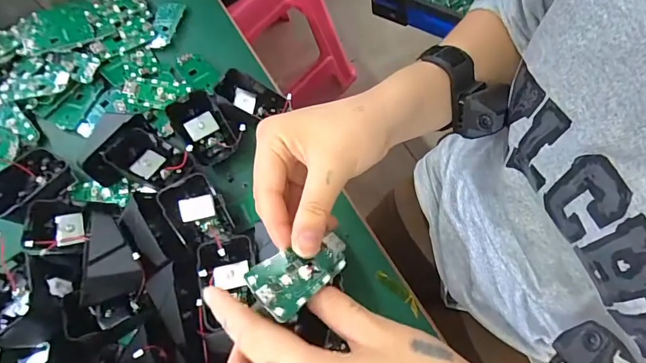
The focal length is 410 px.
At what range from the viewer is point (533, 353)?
36.8cm

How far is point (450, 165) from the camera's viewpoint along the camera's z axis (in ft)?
1.50

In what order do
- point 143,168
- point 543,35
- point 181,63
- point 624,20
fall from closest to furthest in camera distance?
point 624,20 < point 543,35 < point 143,168 < point 181,63

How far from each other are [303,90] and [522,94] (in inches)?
37.22

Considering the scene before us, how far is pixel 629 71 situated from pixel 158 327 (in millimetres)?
368

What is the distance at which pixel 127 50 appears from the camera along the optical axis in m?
0.47

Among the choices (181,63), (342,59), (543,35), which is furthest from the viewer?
(342,59)

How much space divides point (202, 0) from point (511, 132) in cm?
38.1

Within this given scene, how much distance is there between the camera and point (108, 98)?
453mm

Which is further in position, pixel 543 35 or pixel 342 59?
pixel 342 59

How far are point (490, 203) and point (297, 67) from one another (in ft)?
3.68

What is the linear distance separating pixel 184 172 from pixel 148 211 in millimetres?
46

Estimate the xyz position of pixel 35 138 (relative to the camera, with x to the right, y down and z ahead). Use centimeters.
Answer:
(-28.1, -4.4, 44.0)

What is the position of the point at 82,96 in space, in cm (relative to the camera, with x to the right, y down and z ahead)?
(-24.7, -8.9, 45.5)

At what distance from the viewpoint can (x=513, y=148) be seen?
292 mm

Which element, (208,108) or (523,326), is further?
(208,108)

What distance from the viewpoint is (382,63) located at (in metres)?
1.27

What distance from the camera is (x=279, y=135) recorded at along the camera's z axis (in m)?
0.26

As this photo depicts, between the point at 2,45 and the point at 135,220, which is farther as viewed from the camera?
the point at 2,45

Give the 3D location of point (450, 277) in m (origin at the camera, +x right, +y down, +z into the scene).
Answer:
(0.135, 0.101, 0.421)

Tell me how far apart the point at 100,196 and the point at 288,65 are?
1051 millimetres

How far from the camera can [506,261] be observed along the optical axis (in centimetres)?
35.7

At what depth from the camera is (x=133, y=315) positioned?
358 mm
